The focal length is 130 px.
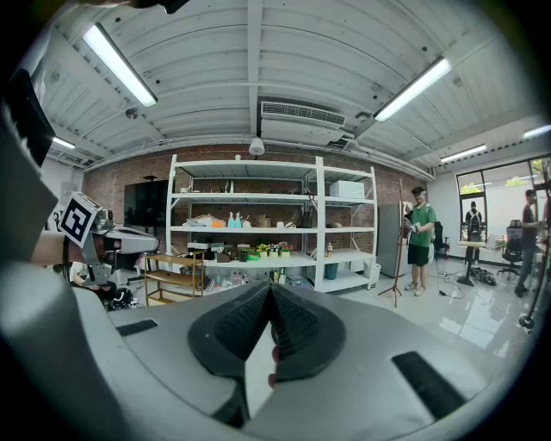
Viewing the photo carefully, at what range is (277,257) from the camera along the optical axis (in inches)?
70.85

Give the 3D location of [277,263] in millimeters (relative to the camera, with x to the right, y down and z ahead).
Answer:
(67, 528, 1566)

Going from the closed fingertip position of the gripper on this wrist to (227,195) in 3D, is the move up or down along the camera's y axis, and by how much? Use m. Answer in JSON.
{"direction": "up", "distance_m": 0.354}

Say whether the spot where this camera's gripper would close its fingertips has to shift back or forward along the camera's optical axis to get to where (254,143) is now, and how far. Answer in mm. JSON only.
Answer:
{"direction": "forward", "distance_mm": 1441}

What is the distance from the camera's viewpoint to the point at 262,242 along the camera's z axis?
1.89 m

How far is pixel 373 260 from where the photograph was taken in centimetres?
169.4

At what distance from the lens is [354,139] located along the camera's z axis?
6.219 feet

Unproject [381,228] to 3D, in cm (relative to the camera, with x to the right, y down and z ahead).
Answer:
(231.3, 17.3, 227.4)

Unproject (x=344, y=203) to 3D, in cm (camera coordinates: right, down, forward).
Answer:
(131.5, -30.5, 217.3)

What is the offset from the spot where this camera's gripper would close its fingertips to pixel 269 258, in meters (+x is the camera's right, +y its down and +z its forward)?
(-0.037, 0.469, 1.625)

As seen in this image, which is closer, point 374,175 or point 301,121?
point 301,121

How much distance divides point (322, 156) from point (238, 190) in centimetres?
170.4

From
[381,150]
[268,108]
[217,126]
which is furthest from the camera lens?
[381,150]

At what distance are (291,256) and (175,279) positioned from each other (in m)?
1.54

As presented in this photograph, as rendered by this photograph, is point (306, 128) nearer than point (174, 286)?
No

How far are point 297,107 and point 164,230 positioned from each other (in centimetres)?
281.5

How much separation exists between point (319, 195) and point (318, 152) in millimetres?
1230

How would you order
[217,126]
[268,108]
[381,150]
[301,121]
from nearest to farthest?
[268,108] → [301,121] → [217,126] → [381,150]

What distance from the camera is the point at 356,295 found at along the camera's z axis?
1611 millimetres

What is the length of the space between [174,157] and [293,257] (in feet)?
7.13

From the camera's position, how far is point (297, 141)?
208.5 centimetres

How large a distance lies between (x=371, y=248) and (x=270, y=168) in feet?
8.66

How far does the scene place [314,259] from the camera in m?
1.73

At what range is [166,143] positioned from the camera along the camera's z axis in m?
1.91

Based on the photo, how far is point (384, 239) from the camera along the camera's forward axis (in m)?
2.19

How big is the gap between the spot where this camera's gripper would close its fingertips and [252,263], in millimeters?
1530

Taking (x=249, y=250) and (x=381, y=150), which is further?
(x=381, y=150)
